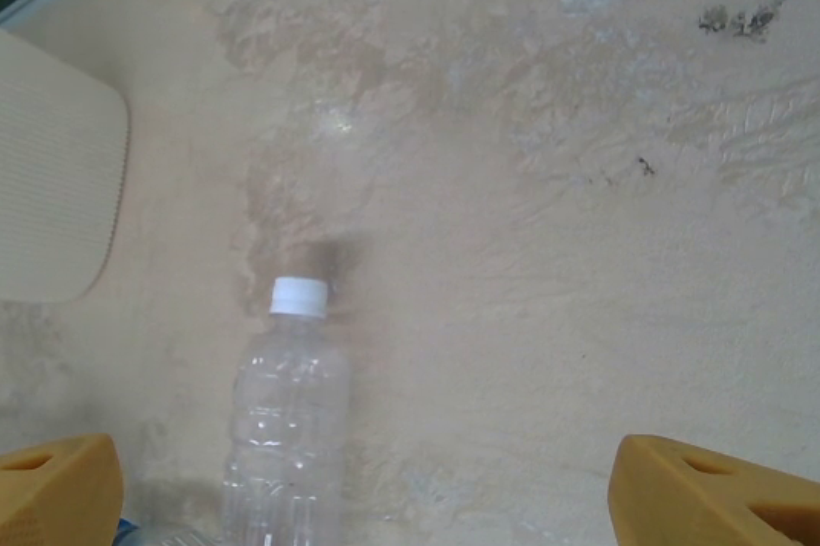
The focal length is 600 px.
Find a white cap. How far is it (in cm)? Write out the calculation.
Pixel: (297, 295)
Opposite edges: (272, 293), (327, 300)
Size in pixels = sqrt((327 - 272)^2 + (300 - 293)^2) = 55 px
Real size: about 3.0 cm
Distance from the camera = focal length * real size / size in pixels = 600 * 3.0 / 55 = 32.7 cm
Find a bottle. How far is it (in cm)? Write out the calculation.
Pixel: (283, 470)
Opposite edges: (231, 441), (341, 449)
Size in pixels = sqrt((341 - 231)^2 + (449 - 441)^2) = 110 px
Real size: about 5.9 cm
Distance from the camera = focal length * real size / size in pixels = 600 * 5.9 / 110 = 32.2 cm
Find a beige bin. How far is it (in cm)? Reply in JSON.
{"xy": [2, 143], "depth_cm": 42.5}
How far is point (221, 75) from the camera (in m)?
0.467
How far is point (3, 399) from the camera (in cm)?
56.2
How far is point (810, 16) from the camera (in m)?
0.252
